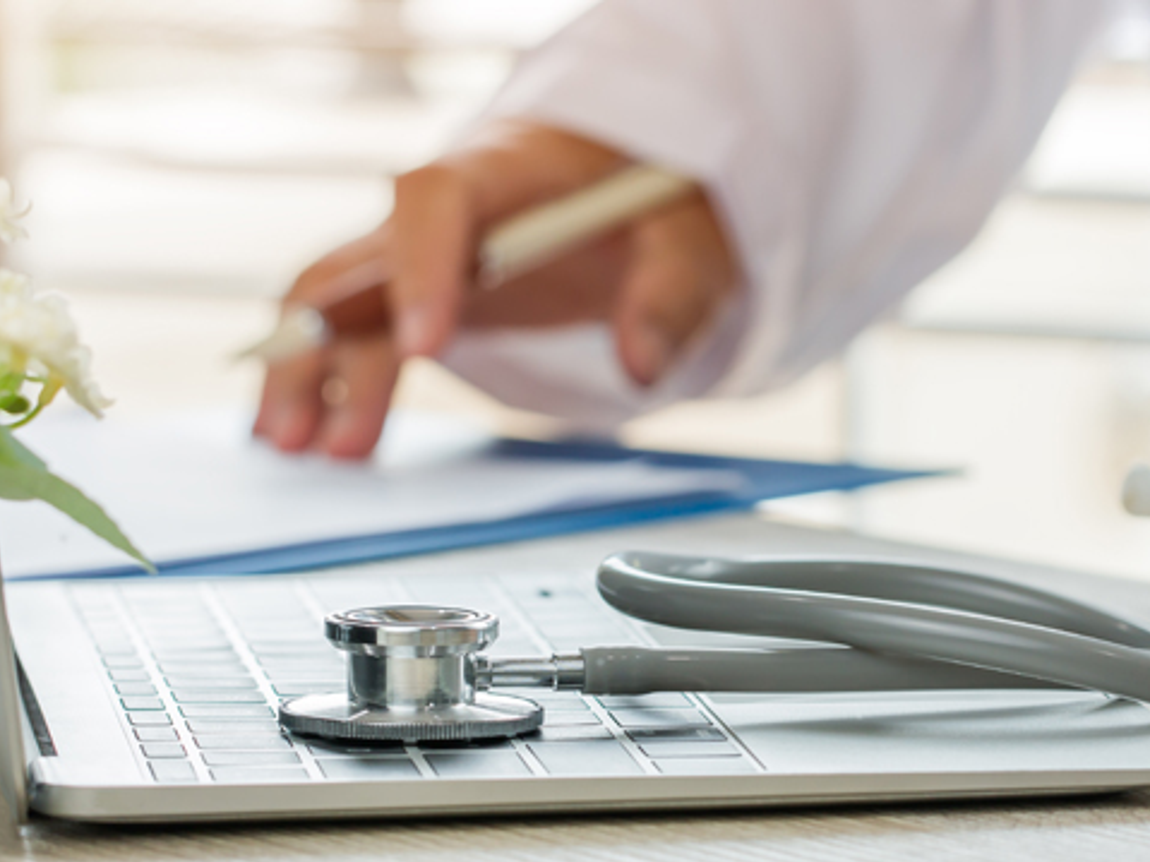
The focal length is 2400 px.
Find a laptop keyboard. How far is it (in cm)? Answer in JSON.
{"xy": [282, 649], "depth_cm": 42.8}
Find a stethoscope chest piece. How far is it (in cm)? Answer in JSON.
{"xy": [411, 680], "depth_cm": 36.9}
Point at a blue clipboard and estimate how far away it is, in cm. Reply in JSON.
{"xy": [522, 527], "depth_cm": 63.1}
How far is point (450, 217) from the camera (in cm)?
80.5
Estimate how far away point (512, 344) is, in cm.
90.0
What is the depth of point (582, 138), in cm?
87.0
